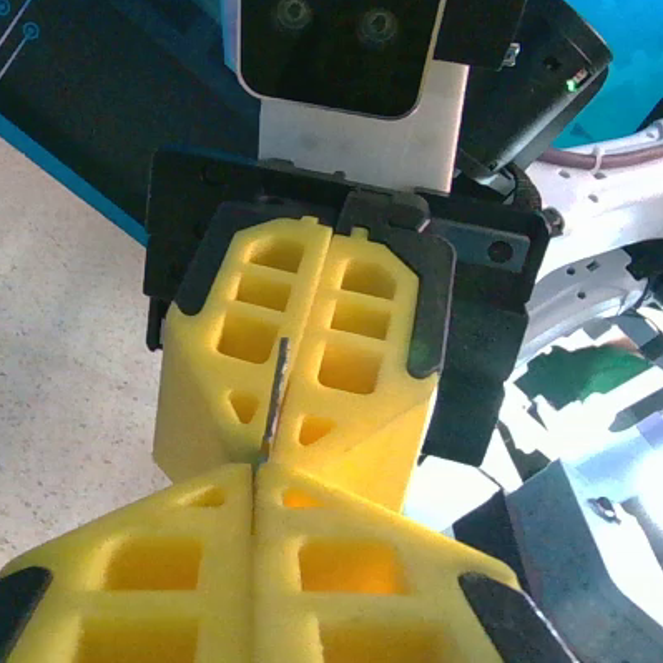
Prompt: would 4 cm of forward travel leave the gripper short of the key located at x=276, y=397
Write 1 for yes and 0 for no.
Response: 0

